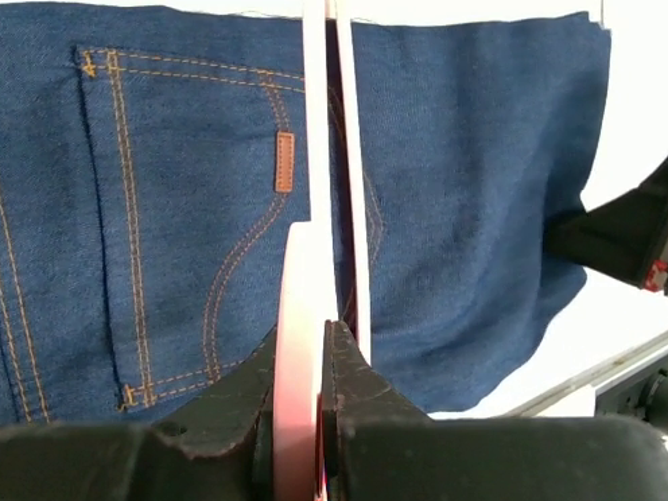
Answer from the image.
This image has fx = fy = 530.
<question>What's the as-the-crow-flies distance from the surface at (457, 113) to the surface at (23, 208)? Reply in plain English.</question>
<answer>The distance is about 9.7 inches.</answer>
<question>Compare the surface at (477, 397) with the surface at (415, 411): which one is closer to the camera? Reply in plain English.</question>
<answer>It's the surface at (415, 411).</answer>
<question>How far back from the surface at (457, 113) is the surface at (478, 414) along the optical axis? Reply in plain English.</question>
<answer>by 2.6 inches</answer>
